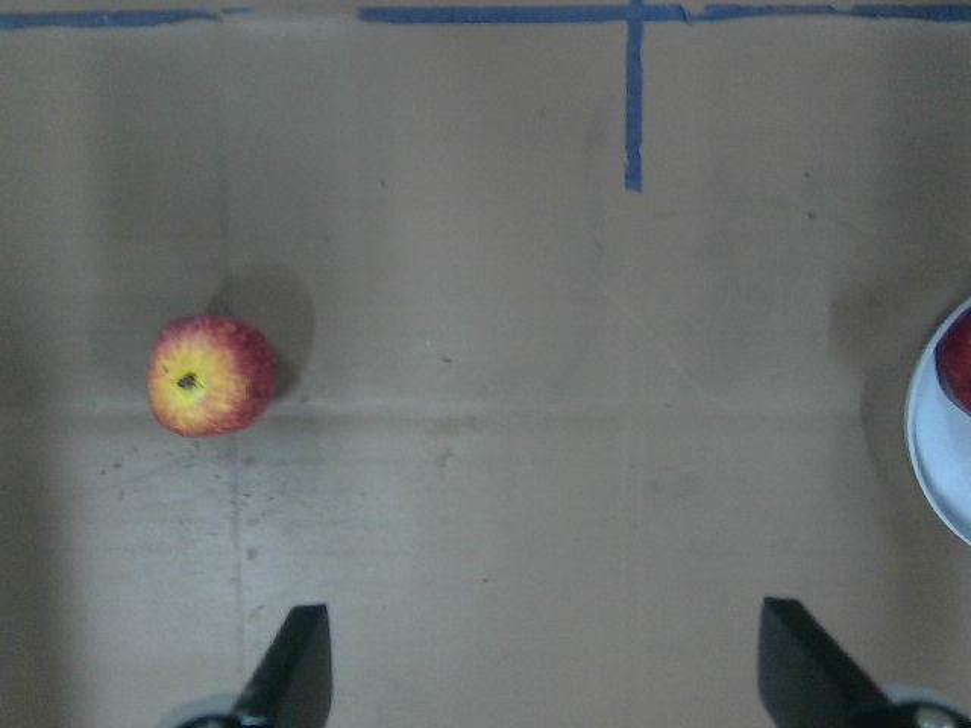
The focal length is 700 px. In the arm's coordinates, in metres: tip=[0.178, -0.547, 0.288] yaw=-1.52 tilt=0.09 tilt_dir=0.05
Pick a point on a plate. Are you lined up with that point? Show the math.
Plate: at (935, 425)
Where the gripper would land: (512, 452)
Error right in the image ~ 0.257 m
Error up in the image ~ 0.012 m
Image right, in the arm's axes = (cos(yaw), sin(yaw)) = (cos(-1.52), sin(-1.52)) = (0.051, -0.999)
Image up, in the arm's axes = (-sin(yaw), cos(yaw)) = (0.999, 0.051)
Move = error right * image right + error up * image up = 0.257 * (0.051, -0.999) + 0.012 * (0.999, 0.051) = (0.025, -0.256) m
Target = tip + move = (0.178, -0.547) + (0.025, -0.256) = (0.203, -0.803) m
Length of the move = sqrt(0.025**2 + (-0.256)**2) = 0.257 m
Lined up (within 0.02 m)? 0.257 >= 0.02, so no
